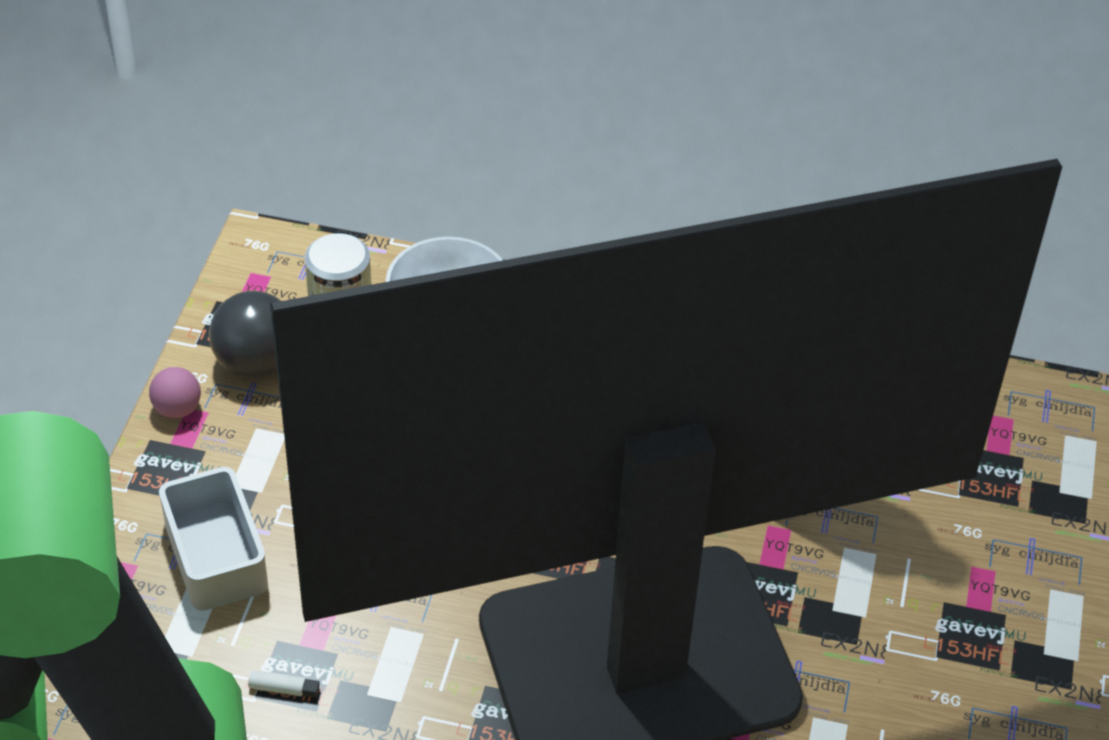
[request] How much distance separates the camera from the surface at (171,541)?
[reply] about 1.67 m
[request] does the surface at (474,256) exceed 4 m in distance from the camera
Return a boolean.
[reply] false
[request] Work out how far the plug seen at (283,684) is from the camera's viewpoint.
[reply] about 1.59 m
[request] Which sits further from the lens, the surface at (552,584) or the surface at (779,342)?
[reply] the surface at (552,584)
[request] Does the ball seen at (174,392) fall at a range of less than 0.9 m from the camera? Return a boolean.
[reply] false
